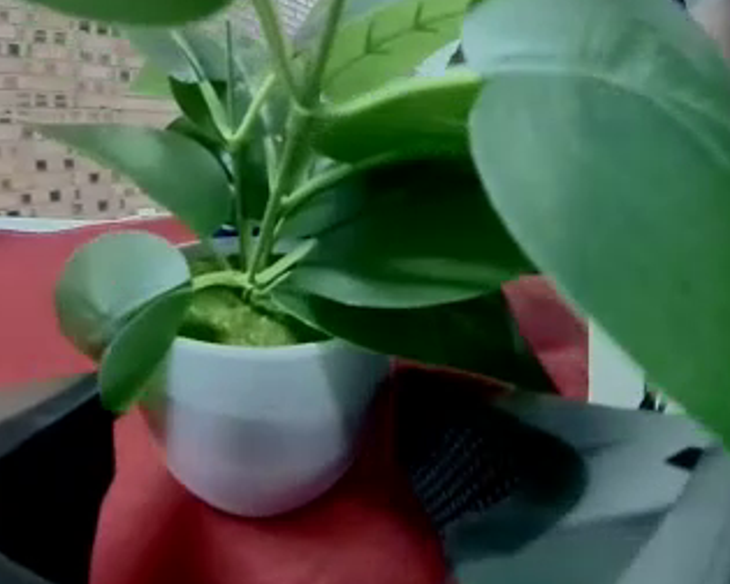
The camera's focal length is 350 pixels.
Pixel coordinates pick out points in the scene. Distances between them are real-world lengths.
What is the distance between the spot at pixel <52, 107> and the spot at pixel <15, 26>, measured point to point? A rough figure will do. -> 372 millimetres
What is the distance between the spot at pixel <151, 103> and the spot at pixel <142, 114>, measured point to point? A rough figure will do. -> 77 millimetres
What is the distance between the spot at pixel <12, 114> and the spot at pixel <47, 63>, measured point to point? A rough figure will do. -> 260 millimetres
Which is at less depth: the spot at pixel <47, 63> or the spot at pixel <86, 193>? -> the spot at pixel <47, 63>
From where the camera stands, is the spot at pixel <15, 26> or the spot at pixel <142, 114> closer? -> the spot at pixel <15, 26>
